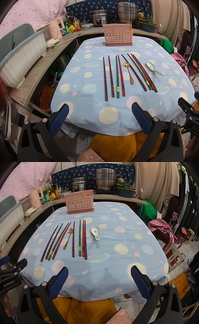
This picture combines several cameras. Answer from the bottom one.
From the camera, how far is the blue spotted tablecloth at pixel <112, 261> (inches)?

8.7 in

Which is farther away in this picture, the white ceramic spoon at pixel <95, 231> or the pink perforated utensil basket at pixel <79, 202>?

the pink perforated utensil basket

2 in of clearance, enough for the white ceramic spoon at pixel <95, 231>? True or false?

true

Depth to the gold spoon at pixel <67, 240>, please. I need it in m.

0.291 m

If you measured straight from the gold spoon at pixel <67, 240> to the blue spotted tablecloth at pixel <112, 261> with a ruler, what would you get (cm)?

19.1 cm

